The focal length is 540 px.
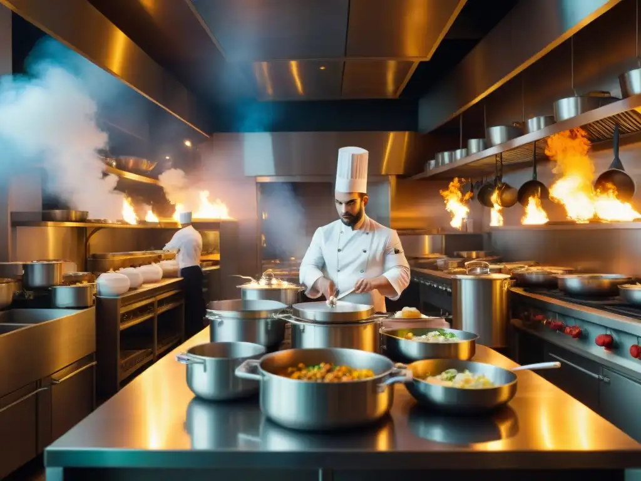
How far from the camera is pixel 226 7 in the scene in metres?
2.35

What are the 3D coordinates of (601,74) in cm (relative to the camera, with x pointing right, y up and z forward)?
(192, 113, 368)

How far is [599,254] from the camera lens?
377 cm

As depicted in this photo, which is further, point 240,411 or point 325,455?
point 240,411

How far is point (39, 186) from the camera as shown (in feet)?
13.3

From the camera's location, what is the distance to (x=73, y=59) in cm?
409

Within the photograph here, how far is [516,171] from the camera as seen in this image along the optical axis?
5.15m

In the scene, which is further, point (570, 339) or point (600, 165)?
point (600, 165)

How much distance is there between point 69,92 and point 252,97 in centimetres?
284

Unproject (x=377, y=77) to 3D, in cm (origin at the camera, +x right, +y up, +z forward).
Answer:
(45, 130, 427)

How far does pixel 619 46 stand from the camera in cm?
346

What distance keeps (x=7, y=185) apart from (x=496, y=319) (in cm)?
352

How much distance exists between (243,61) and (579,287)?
237 centimetres

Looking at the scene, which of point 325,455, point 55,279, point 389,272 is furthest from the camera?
point 55,279

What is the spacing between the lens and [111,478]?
1.21 m

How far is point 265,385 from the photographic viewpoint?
124cm

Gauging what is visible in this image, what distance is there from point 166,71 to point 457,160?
9.20 feet

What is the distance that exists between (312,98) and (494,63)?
5.61ft

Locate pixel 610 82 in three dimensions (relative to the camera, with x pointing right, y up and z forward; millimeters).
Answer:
(1934, 1049, 3582)

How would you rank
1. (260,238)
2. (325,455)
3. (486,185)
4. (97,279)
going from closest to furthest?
1. (325,455)
2. (97,279)
3. (486,185)
4. (260,238)

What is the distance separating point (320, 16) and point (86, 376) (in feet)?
8.84

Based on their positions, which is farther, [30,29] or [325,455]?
[30,29]

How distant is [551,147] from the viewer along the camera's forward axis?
3.89m
